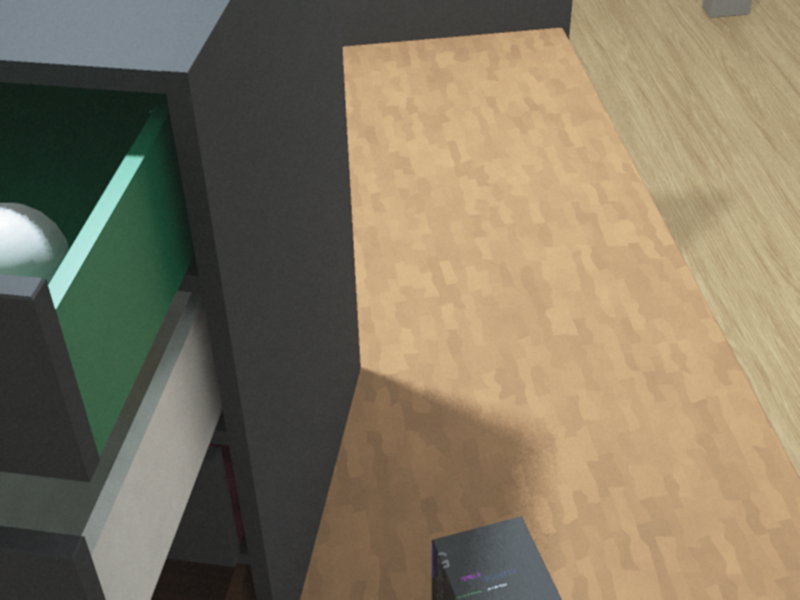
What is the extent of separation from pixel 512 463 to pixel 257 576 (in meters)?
0.278

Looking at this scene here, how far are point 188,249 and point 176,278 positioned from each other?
2.1 cm

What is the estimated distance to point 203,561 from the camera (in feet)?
2.315

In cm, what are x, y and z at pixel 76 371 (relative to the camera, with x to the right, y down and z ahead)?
(-12.7, 2.8, 44.1)

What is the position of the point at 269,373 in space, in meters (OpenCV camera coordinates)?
(-0.078, 0.044, 0.676)

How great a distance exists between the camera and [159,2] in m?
0.531

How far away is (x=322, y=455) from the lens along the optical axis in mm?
870

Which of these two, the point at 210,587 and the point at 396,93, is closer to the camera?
the point at 210,587

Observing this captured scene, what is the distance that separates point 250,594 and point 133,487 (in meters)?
0.269

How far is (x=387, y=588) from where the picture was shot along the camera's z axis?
842mm

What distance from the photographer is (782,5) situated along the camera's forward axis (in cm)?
293.4

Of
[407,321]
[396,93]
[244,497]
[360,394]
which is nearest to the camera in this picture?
[244,497]

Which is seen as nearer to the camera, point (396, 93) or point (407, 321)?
point (407, 321)

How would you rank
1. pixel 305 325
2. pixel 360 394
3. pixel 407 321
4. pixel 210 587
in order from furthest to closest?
pixel 407 321 > pixel 360 394 > pixel 210 587 > pixel 305 325

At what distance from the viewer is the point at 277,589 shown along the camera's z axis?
29.70 inches

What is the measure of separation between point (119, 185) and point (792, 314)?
1.779 m

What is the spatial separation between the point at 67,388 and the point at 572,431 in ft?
1.960

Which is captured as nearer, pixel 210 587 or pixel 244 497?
pixel 244 497

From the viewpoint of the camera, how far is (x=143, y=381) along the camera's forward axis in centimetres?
66.4

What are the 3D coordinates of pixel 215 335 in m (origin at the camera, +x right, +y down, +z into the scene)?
(-0.096, 0.018, 0.585)

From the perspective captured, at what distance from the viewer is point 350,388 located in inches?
38.19

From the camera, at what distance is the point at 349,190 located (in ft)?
2.884

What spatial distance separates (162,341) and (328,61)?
222 mm
